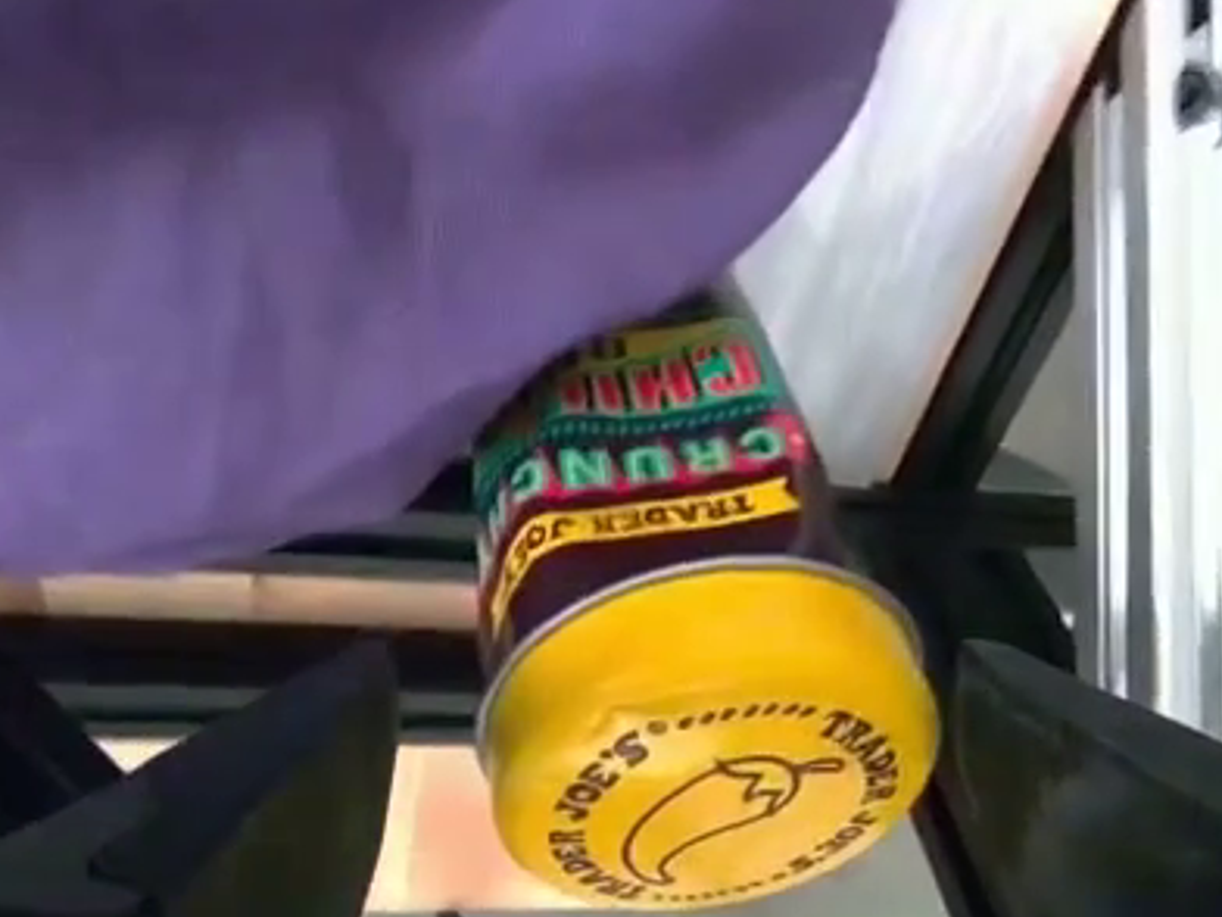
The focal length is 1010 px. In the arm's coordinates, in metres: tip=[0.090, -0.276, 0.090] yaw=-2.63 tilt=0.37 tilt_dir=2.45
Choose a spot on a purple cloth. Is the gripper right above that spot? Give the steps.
Purple cloth: at (179, 229)
Where the gripper would land: (686, 691)
Offset right in the picture ~ -0.051 m
Offset up in the picture ~ 0.039 m
Picture right, in the arm's axes = (cos(yaw), sin(yaw)) = (cos(-2.63), sin(-2.63)) = (-0.872, -0.490)
Picture up, in the arm's axes = (-sin(yaw), cos(yaw)) = (0.490, -0.872)
Move = offset right * picture right + offset up * picture up = -0.051 * (-0.872, -0.490) + 0.039 * (0.490, -0.872) = (0.064, -0.009) m
Goal = tip + move = (0.090, -0.276) + (0.064, -0.009) = (0.154, -0.285) m
Distance to move = sqrt(0.064**2 + (-0.009)**2) = 0.065 m
Lined up (within 0.02 m)? 0.065 >= 0.02, so no
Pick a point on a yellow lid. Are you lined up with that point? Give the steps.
Yellow lid: at (706, 765)
Where the gripper would land: (686, 691)
Offset right in the picture ~ 0.003 m
Offset up in the picture ~ -0.012 m
Picture right, in the arm's axes = (cos(yaw), sin(yaw)) = (cos(-2.63), sin(-2.63)) = (-0.872, -0.490)
Picture up, in the arm's axes = (-sin(yaw), cos(yaw)) = (0.490, -0.872)
Move = offset right * picture right + offset up * picture up = 0.003 * (-0.872, -0.490) + (-0.012) * (0.490, -0.872) = (-0.008, 0.009) m
Goal = tip + move = (0.090, -0.276) + (-0.008, 0.009) = (0.082, -0.267) m
Distance to move = sqrt((-0.008)**2 + 0.009**2) = 0.012 m
Lined up (within 0.02 m)? 0.012 < 0.02, so yes
